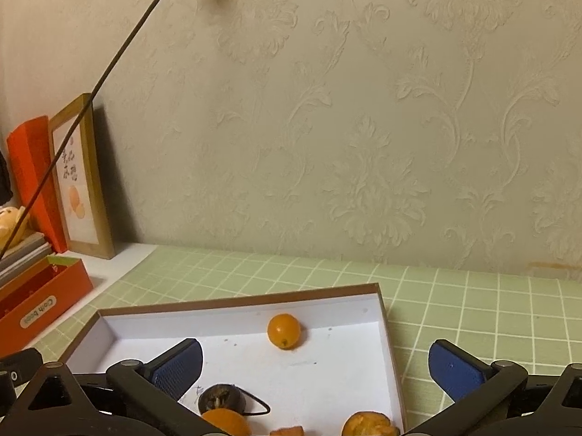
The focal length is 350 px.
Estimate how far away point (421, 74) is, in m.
0.33
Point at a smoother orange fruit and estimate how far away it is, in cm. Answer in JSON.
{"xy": [228, 420], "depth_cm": 21.1}
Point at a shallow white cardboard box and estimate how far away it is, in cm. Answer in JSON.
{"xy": [338, 372], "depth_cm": 28.7}
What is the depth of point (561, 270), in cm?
34.9
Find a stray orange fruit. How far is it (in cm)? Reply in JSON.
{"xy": [284, 330], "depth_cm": 31.5}
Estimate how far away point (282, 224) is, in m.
0.50
